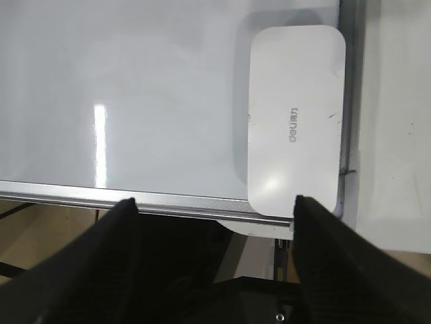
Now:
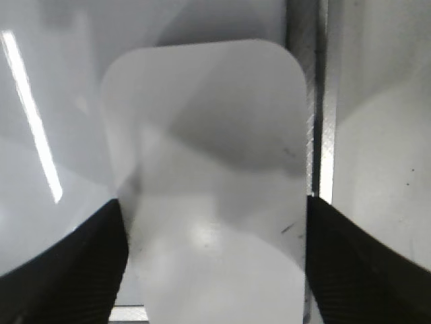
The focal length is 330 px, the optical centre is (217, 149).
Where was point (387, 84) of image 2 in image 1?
[393, 68]
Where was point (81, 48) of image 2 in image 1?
[239, 38]
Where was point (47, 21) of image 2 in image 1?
[227, 24]
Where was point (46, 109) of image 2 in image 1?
[212, 67]
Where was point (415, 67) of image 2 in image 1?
[407, 60]
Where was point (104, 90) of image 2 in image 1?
[254, 44]
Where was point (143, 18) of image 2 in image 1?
[271, 25]
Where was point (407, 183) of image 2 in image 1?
[409, 133]
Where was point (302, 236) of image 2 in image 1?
[340, 122]
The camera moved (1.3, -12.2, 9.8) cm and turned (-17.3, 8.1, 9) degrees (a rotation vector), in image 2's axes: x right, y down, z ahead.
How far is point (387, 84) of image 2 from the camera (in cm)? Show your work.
Same point in image 1: (393, 68)
Lens distortion: small
Corrected for the turn = (393, 68) rotated by (17.3, -8.1, -9) degrees = (333, -67)
Shift in y = -67 − 84 = -151 px
Pixels from centre = -67 − 149 = -216 px
Depth = (focal length × move down − pixels from centre × move ahead) ÷ shift = (330 × (-12.2) − (-216) × 9.8) ÷ (-151) = (-4026 − (-2116.8)) ÷ (-151) = -1909.2 ÷ (-151) = 12.6 cm
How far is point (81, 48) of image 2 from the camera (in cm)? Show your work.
Same point in image 1: (239, 38)
Lens distortion: small
Corrected for the turn = (239, 38) rotated by (17.3, -8.1, -9) degrees = (162, -89)
Shift in y = -89 − 48 = -137 px
Pixels from centre = -89 − 149 = -238 px
Depth = (focal length × move down − pixels from centre × move ahead) ÷ shift = (330 × (-12.2) − (-238) × 9.8) ÷ (-137) = (-4026 − (-2332.4)) ÷ (-137) = -1693.6 ÷ (-137) = 12.4 cm
